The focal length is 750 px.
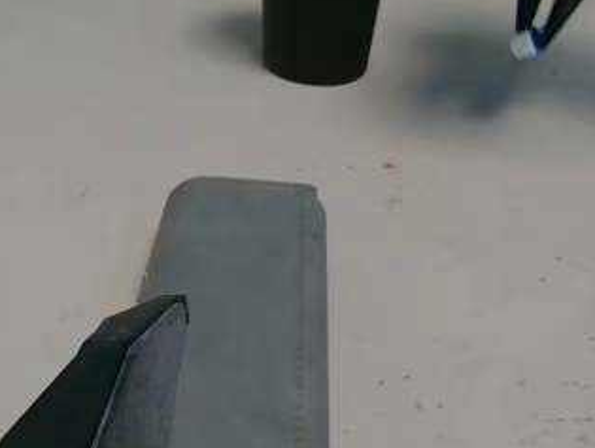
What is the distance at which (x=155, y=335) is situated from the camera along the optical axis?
4.14 inches

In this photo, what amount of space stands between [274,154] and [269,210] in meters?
0.090

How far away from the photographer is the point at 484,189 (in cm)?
32.2

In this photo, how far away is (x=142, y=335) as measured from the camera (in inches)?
3.95

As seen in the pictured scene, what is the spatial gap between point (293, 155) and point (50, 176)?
0.103 metres

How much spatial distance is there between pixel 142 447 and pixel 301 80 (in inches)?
12.57

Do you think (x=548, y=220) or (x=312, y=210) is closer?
(x=312, y=210)

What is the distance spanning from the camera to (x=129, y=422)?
0.092m

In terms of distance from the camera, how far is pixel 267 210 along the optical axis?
9.78 inches

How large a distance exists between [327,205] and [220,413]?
13.9 cm

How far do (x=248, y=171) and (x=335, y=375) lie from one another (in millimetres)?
122

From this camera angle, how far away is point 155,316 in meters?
0.107

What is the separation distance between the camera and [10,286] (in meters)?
0.250

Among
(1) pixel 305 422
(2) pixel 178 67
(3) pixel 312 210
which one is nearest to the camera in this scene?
(1) pixel 305 422

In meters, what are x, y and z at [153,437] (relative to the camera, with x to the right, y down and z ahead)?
(-0.019, 0.029, 0.101)

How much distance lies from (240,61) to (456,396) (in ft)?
0.835

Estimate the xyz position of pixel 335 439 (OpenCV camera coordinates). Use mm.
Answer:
(11, 60, 205)

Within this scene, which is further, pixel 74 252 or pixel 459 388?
pixel 74 252

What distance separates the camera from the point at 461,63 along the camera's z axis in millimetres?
438

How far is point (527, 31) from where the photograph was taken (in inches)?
13.95

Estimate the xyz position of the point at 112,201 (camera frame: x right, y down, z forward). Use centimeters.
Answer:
(-7.2, -0.9, 29.5)

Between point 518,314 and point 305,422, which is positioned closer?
point 305,422

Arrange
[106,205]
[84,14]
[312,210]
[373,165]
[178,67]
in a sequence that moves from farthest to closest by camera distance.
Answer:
[84,14], [178,67], [373,165], [106,205], [312,210]
